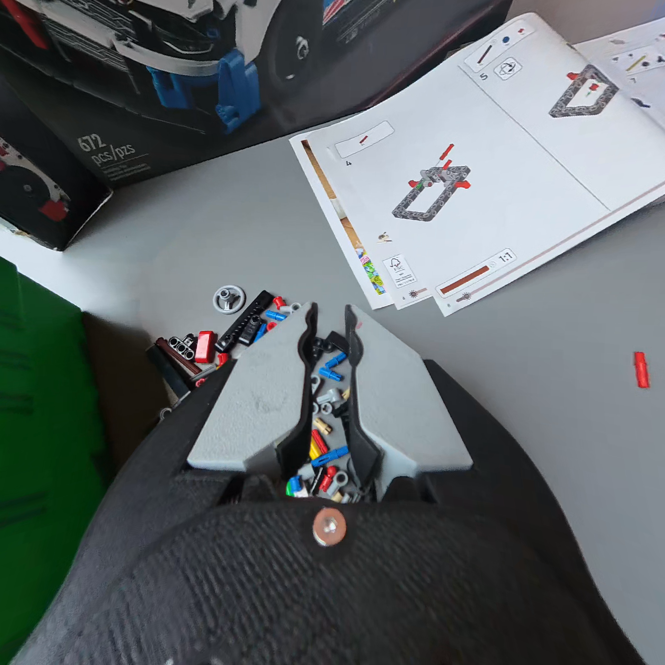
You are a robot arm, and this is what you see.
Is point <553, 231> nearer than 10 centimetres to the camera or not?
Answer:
no
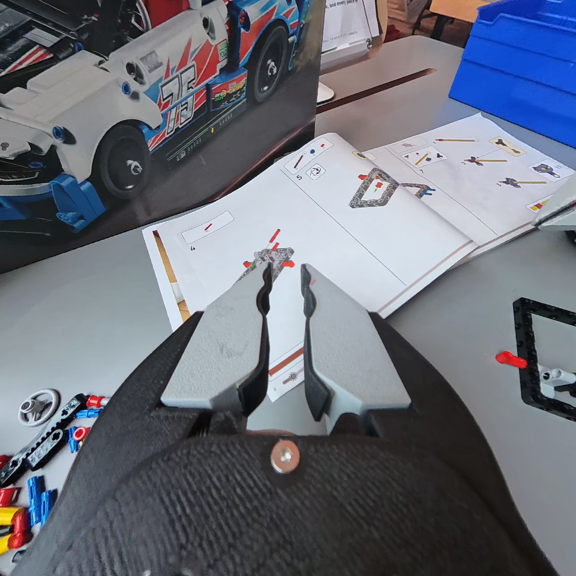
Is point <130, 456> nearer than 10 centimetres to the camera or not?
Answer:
yes
